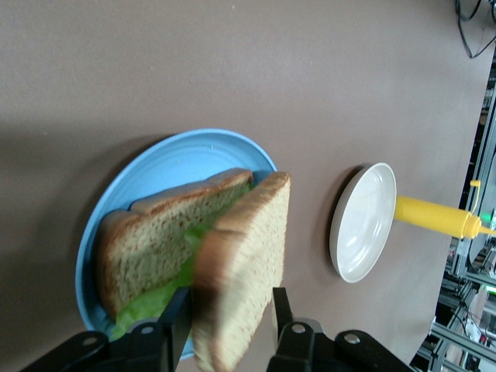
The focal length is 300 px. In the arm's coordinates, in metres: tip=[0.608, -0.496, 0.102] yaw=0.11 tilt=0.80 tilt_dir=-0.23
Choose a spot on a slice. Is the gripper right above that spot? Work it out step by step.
Slice: at (143, 248)
Going straight down, the gripper lands at: (229, 301)
Error right in the image ≈ -0.008 m
Error up in the image ≈ 0.002 m
Image right, in the arm's axes = (cos(yaw), sin(yaw)) = (cos(0.11), sin(0.11)) = (0.994, 0.110)
Image up, in the arm's axes = (-sin(yaw), cos(yaw)) = (-0.110, 0.994)
Move = error right × image right + error up × image up = -0.008 × (0.994, 0.110) + 0.002 × (-0.110, 0.994) = (-0.008, 0.001) m
New position = tip + move = (0.608, -0.496) + (-0.008, 0.001) = (0.600, -0.495) m
Length of the move = √((-0.008)² + 0.001²) = 0.008 m
Lined up (within 0.02 m)? 0.008 < 0.02, so yes
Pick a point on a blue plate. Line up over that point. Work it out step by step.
Blue plate: at (190, 156)
Going straight down, the gripper lands at: (229, 301)
Error right in the image ≈ 0.048 m (as if seen from straight overhead; perspective puts the point's pixel left of the landing spot)
Error up in the image ≈ 0.058 m
Image right, in the arm's axes = (cos(yaw), sin(yaw)) = (cos(0.11), sin(0.11)) = (0.994, 0.110)
Image up, in the arm's axes = (-sin(yaw), cos(yaw)) = (-0.110, 0.994)
Move = error right × image right + error up × image up = 0.048 × (0.994, 0.110) + 0.058 × (-0.110, 0.994) = (0.041, 0.063) m
New position = tip + move = (0.608, -0.496) + (0.041, 0.063) = (0.649, -0.433) m
Length of the move = √(0.041² + 0.063²) = 0.075 m
Lined up before the move (within 0.02 m)? 0.075 ≥ 0.02, so no
